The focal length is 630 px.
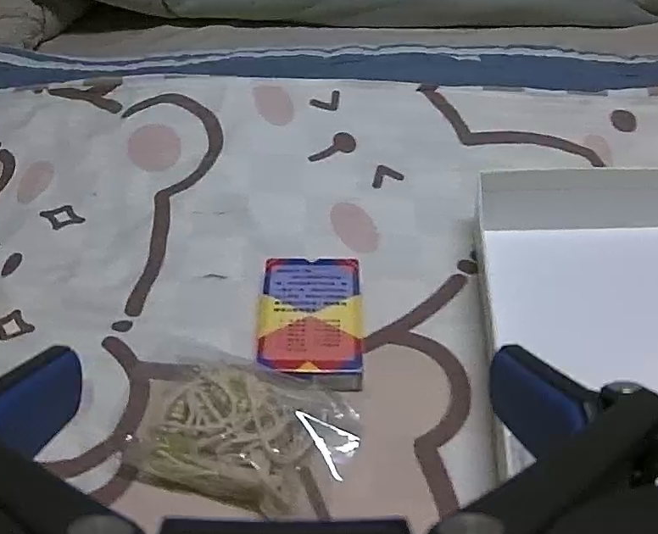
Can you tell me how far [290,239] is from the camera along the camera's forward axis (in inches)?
16.85

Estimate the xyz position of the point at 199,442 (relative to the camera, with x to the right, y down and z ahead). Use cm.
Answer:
(-6.2, 8.7, 29.6)

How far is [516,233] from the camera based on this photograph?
42.3cm

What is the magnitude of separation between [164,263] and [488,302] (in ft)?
0.697

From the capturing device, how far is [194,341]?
1.226 feet

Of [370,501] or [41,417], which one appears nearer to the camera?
[41,417]

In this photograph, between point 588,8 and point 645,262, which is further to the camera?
point 588,8

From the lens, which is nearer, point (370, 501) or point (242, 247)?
point (370, 501)

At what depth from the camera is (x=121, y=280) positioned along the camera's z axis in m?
0.406

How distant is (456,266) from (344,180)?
109 mm

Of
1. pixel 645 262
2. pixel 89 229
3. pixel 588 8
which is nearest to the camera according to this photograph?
pixel 645 262

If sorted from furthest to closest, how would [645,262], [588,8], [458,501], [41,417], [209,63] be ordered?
[588,8] > [209,63] > [645,262] > [458,501] > [41,417]

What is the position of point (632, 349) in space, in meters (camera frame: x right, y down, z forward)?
(0.186, 0.054, 0.353)

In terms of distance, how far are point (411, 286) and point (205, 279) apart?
133mm

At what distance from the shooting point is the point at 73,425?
0.330m

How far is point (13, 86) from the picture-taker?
21.65 inches

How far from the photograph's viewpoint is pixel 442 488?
309 millimetres

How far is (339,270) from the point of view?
39.5 cm

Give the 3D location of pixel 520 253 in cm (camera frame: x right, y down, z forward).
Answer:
(12.8, -0.7, 41.1)

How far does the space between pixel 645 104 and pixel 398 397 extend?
1.166 feet

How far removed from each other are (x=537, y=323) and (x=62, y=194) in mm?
356

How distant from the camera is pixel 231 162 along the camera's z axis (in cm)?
46.5

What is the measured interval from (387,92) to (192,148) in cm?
16.4
